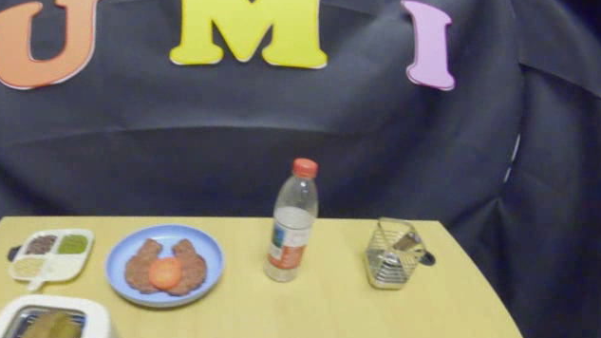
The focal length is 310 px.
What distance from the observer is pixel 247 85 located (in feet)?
2.218

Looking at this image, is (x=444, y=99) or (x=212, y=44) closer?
(x=212, y=44)

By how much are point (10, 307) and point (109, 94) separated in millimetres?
570

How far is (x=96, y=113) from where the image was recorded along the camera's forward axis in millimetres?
581

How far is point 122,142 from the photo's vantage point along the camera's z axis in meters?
0.626

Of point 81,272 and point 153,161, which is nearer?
point 81,272

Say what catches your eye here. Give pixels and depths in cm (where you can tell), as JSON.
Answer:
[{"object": "red cap", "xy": [305, 168], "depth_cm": 42.4}, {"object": "orange-red slice", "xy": [164, 272], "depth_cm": 41.9}, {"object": "wooden table", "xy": [354, 316], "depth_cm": 43.4}, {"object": "blue plate", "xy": [210, 254], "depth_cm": 49.9}, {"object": "white compartment dish", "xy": [50, 254], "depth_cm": 39.4}, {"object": "wire basket", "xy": [394, 253]}]

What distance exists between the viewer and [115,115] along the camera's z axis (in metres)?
0.599

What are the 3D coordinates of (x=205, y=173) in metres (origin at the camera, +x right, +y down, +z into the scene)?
(-0.227, 0.009, 0.717)

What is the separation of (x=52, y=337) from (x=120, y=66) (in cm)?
63.3

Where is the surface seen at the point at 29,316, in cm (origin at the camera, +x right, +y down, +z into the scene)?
(-23.6, 14.1, 15.9)

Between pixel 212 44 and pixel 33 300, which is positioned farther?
pixel 212 44

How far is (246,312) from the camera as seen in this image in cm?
40.3

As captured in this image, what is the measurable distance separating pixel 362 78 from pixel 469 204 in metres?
0.612

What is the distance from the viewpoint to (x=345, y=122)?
771 millimetres

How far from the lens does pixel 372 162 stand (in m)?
0.841

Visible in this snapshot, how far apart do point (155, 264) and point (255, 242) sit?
0.697ft

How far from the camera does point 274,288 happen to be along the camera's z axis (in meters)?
0.470
